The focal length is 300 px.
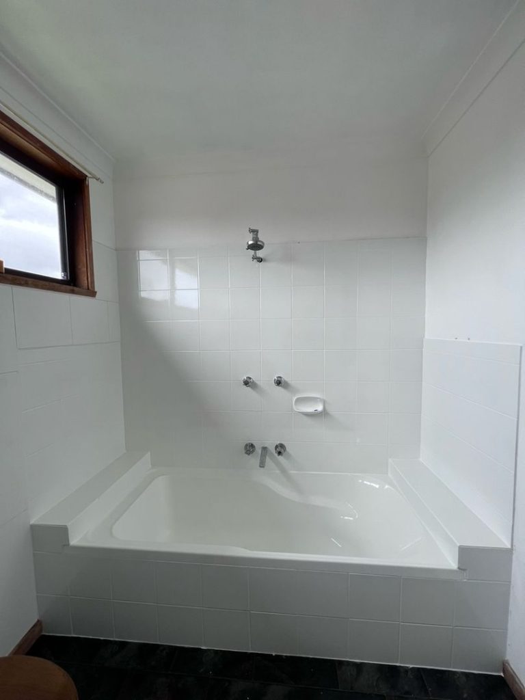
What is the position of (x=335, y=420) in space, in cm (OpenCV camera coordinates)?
(46, 44, 186)

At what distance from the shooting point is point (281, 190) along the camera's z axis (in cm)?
179

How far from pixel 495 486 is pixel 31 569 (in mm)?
1982

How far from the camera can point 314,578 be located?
118cm

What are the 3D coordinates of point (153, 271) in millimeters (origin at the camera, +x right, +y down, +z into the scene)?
(-699, -502, 1898)

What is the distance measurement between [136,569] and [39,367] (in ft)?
3.23

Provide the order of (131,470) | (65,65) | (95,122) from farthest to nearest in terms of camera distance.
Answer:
(131,470)
(95,122)
(65,65)

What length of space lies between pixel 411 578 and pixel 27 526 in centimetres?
160

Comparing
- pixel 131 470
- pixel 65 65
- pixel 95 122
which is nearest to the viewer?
pixel 65 65

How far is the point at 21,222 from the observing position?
136 centimetres

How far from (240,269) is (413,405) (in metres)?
1.34

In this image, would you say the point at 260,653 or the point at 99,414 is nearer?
the point at 260,653

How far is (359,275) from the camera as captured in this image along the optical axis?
177 cm

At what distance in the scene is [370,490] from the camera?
1784 millimetres

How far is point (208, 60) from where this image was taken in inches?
45.3

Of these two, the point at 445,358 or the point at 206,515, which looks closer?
the point at 445,358

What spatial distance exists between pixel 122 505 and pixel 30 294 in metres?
1.14

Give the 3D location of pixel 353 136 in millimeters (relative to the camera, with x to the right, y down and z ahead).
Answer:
(493, -1155, 1601)

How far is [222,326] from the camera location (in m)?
1.87

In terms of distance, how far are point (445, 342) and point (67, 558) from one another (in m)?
2.03

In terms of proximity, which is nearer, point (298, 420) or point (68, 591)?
point (68, 591)

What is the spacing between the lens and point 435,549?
121 cm

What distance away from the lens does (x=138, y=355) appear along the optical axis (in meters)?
1.95
